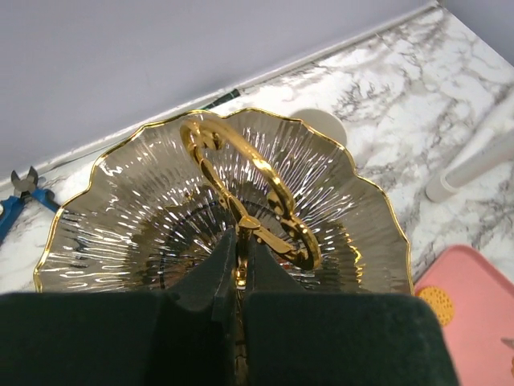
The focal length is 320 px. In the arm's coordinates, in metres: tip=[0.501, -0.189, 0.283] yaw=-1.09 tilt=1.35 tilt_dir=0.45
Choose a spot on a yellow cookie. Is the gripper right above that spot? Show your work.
Yellow cookie: pixel (438, 299)
Spot straight below the gripper: (231, 309)
Offset right in the picture ~ 0.259 m
Offset up in the picture ~ 0.012 m
Picture right, in the arm's axes = (cos(yaw), sin(yaw)) = (cos(-1.09), sin(-1.09)) = (0.462, -0.887)
Picture up, in the arm's axes = (-sin(yaw), cos(yaw)) = (0.887, 0.462)
Move = offset right * picture right + offset up * picture up = 0.259 * (0.462, -0.887) + 0.012 * (0.887, 0.462) = (0.130, -0.224) m
Goal = tip + move = (0.501, -0.189) + (0.130, -0.224) = (0.631, -0.413) m
Distance to move = sqrt(0.130**2 + (-0.224)**2) = 0.259 m
Lined up (within 0.02 m)? 0.259 >= 0.02, so no
